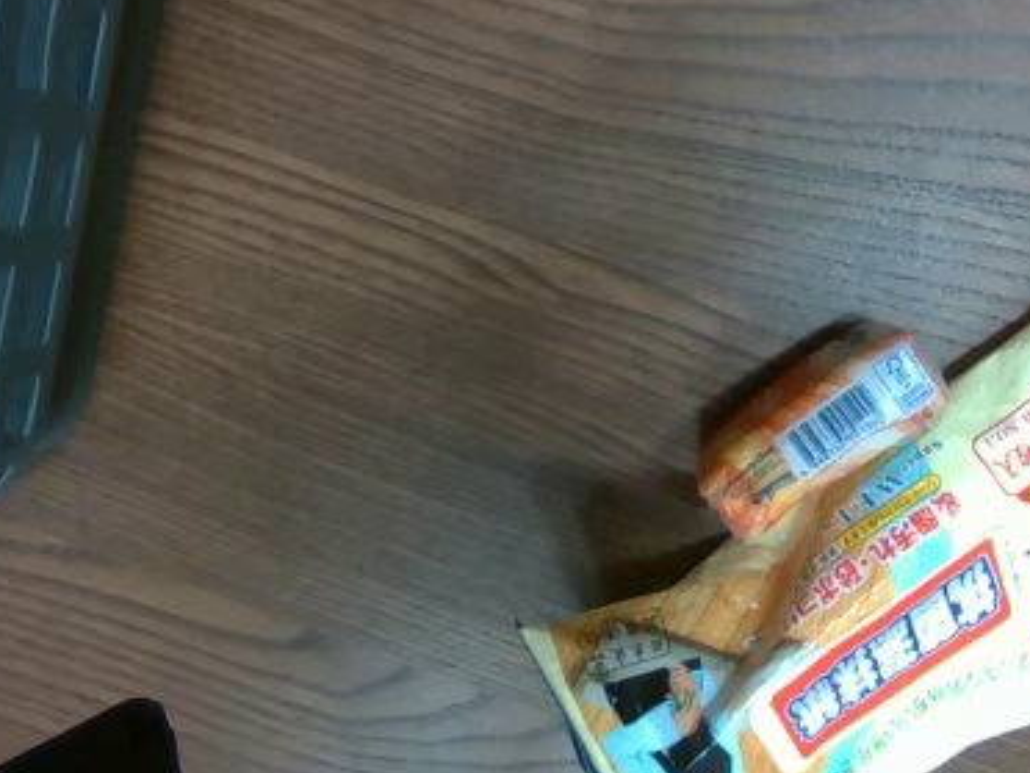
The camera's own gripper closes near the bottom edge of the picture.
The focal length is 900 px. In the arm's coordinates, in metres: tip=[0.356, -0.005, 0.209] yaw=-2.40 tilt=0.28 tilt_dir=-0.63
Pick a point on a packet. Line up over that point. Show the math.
Packet: pixel (995, 574)
Spot straight below the gripper: (666, 422)
Offset right in the image: about 0.104 m
Offset up in the image: about -0.041 m
Image right, in the arm's axes = (cos(yaw), sin(yaw)) = (cos(-2.40), sin(-2.40)) = (-0.737, -0.675)
Image up, in the arm's axes = (-sin(yaw), cos(yaw)) = (0.675, -0.737)
Move = offset right * image right + offset up * image up = 0.104 * (-0.737, -0.675) + (-0.041) * (0.675, -0.737) = (-0.104, -0.040) m
Goal = tip + move = (0.356, -0.005) + (-0.104, -0.040) = (0.252, -0.045) m
Length of the move = sqrt((-0.104)^2 + (-0.040)^2) = 0.111 m
Lined up before moving (within 0.02 m)? 0.111 >= 0.02, so no
